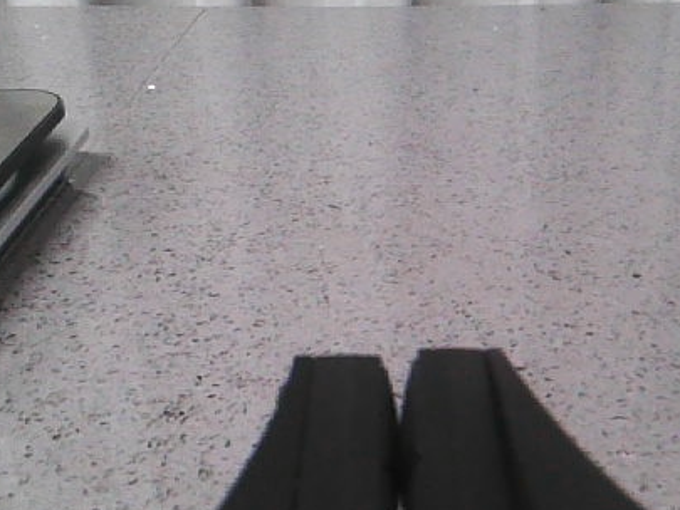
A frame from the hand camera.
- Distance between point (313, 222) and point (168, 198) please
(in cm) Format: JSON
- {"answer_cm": 6.9}
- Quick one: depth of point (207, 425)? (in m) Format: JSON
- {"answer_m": 0.242}
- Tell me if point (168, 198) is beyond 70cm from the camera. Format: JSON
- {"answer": false}
